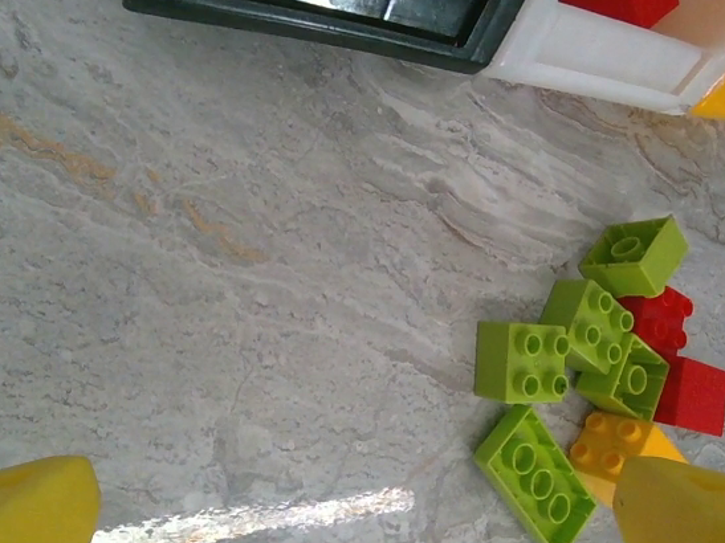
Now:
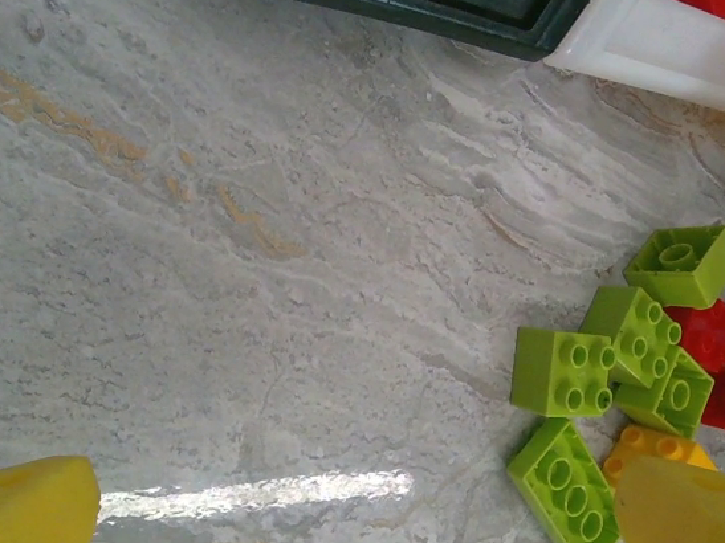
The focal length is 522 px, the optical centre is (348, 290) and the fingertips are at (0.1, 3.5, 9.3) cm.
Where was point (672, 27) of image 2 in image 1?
[597, 38]
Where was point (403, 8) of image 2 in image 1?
[346, 33]
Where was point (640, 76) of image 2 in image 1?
[576, 83]
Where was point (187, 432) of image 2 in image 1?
[163, 428]
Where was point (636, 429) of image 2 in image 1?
[599, 415]
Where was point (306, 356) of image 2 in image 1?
[274, 355]
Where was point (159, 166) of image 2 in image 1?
[128, 184]
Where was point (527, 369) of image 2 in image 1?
[489, 361]
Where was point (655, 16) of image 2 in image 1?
[579, 29]
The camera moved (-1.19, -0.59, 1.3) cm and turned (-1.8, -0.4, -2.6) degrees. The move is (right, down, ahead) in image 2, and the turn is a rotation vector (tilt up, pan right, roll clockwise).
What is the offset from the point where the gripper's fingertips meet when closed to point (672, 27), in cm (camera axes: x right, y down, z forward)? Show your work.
In image 1: (597, 38)
Lens distortion: small
Without the rotation = (597, 38) rotated by (1.8, 0.4, 2.6) degrees = (617, 28)
Disparity in x = 617 − 672 = -55 px
Pixels from centre = 617 − 348 = 269 px
Depth = (focal length × move right − pixels from centre × move ahead) / disparity = (522 × (-1.19) − 269 × 1.3) / (-55) = (-621.18 − 349.7) / (-55) = -970.88 / (-55) = 17.7 cm
Right of the camera ≈ 11.2 cm
Down from the camera ≈ -9.1 cm
Offset = (right, down, depth) − fingertips = (11.2, -9.1, 17.7) − (0.1, 3.5, 9.3) = (11.1, -12.6, 8.4) cm
Would closing now pinch that exact spot? no
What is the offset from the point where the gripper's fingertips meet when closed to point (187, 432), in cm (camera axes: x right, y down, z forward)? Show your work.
In image 1: (163, 428)
Lens distortion: small
Without the rotation = (163, 428) rotated by (1.8, 0.4, 2.6) degrees = (163, 402)
Disparity in y = 402 − 432 = -30 px
Pixels from centre = 402 − 290 = 112 px
Depth = (focal length × move down − pixels from centre × move ahead) / disparity = (522 × (-0.59) − 112 × 1.3) / (-30) = (-307.98 − 145.6) / (-30) = -453.58 / (-30) = 15.1 cm
Right of the camera = (x − centre x) × depth / focal length = (187 − 348) × 15.1 / 522 = -4.7 cm
Down from the camera = (y − centre y) × depth / focal length = (432 − 290) × 15.1 / 522 = 4.1 cm
Offset = (right, down, depth) − fingertips = (-4.7, 4.1, 15.1) − (0.1, 3.5, 9.3) = (-4.8, 0.6, 5.8) cm
Would closing now pinch that exact spot? no
